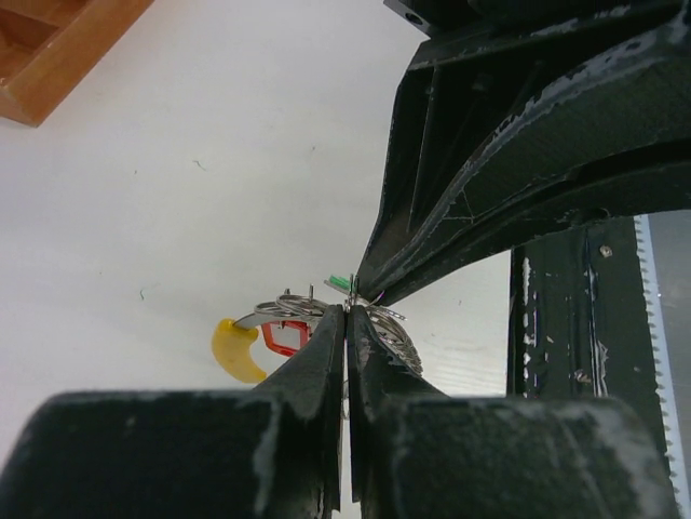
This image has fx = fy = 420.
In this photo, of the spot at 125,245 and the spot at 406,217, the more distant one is the spot at 125,245.
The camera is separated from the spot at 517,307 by 36.9 centimeters.
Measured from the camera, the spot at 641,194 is 8.6 centimeters away.
